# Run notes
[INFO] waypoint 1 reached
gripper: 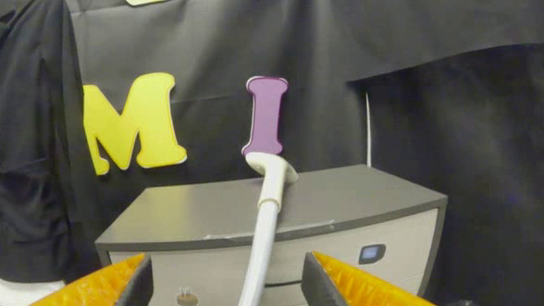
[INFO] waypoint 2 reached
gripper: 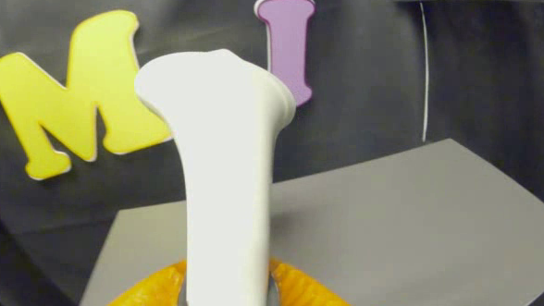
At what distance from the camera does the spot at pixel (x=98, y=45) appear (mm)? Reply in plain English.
Its depth is about 458 mm.

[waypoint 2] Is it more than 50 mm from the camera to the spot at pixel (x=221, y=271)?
yep

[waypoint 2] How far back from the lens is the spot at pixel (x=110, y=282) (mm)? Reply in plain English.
It's roughly 261 mm from the lens.

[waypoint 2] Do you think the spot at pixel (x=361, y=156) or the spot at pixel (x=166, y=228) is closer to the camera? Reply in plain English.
The spot at pixel (x=166, y=228) is closest.

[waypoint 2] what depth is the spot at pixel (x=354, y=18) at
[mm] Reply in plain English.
The depth is 595 mm.

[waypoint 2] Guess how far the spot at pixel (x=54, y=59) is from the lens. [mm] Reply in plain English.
Somewhere near 430 mm.

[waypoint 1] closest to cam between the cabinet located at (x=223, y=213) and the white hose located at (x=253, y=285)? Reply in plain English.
The white hose is nearer.

